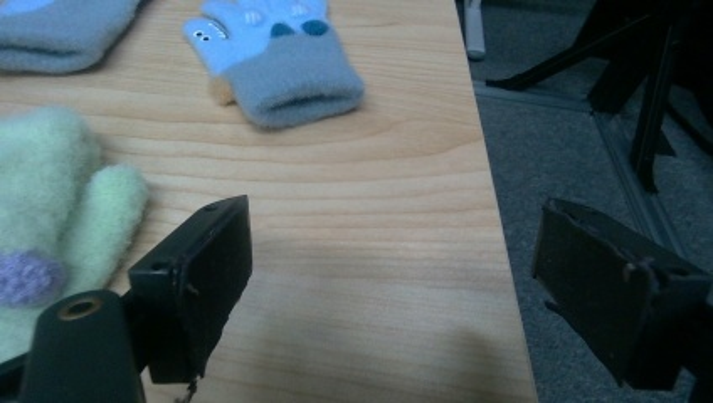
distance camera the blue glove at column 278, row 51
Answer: 18.3 cm
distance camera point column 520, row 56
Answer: 134.8 cm
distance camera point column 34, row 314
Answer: 9.9 cm
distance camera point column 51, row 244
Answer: 10.2 cm
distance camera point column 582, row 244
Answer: 7.6 cm
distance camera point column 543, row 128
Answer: 111.7 cm
